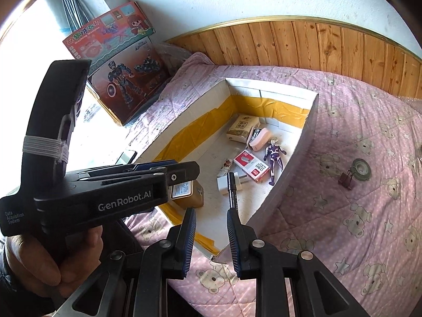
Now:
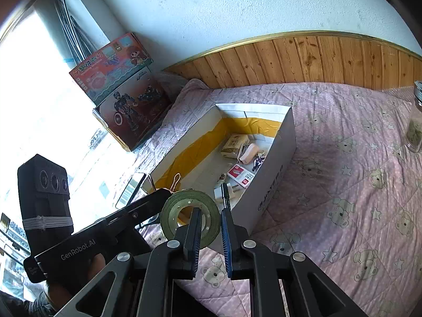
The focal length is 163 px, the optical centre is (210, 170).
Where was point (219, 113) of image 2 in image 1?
[228, 88]
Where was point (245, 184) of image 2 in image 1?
[255, 175]
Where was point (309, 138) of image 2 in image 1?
[328, 131]
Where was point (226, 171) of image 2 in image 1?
[232, 157]
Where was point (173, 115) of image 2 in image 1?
[172, 89]
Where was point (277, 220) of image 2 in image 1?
[291, 222]
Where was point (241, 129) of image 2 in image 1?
[252, 110]
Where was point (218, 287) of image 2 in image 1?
[216, 293]
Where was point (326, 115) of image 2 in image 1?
[344, 110]
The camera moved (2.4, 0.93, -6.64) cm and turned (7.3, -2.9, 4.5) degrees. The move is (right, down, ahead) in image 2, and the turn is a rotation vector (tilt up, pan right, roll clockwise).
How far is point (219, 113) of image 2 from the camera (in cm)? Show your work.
Same point in image 1: (228, 88)
Lens distortion: too large to triangulate
Estimated depth ≈ 45.3 cm
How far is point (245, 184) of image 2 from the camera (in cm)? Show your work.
Same point in image 1: (255, 175)
Lens distortion: small
Corrected for the turn = (255, 175) rotated by (-7.3, 2.9, -4.5) degrees = (266, 192)
Shift in x = 266 − 245 = 21 px
Pixels from centre = 266 − 210 = 56 px
Depth = (focal length × move right − pixels from centre × move ahead) ÷ shift = (163 × 2.4 − 56 × (-6.64)) ÷ 21 = (391.2 − (-371.84)) ÷ 21 = 763.04 ÷ 21 = 36.3 cm
